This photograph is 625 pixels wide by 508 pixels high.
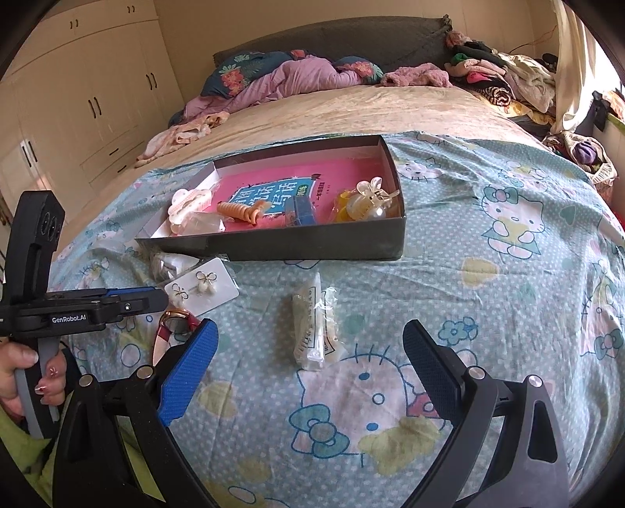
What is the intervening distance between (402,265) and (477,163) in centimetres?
25.9

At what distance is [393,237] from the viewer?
17.6 centimetres

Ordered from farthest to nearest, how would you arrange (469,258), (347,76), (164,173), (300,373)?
(347,76)
(164,173)
(469,258)
(300,373)

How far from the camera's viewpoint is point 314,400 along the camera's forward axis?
13.1 centimetres

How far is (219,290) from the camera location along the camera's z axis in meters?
0.20

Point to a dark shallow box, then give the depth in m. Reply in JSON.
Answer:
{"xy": [313, 244], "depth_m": 0.194}

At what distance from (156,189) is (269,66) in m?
1.24

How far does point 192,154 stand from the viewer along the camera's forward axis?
63.2 cm

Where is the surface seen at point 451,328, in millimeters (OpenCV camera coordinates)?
(95, 49, 137)

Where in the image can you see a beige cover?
(352, 106)

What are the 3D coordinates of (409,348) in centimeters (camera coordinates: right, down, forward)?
(4.7, 4.4, 10.2)

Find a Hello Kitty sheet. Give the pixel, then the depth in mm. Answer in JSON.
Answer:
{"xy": [508, 242], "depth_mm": 166}

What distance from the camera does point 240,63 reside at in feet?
3.57

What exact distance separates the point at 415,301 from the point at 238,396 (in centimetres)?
14.1

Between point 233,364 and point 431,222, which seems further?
point 431,222

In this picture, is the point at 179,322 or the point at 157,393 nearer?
the point at 157,393

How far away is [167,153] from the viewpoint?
87.4 centimetres

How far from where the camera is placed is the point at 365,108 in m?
0.63

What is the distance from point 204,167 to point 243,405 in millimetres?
375

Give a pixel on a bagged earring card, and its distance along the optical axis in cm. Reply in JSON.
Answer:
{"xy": [201, 291], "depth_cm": 19.1}

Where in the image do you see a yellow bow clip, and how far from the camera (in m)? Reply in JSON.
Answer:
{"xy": [367, 201], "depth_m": 0.192}

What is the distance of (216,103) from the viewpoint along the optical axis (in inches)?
47.38

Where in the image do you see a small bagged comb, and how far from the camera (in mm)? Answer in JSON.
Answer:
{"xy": [316, 332], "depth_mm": 146}
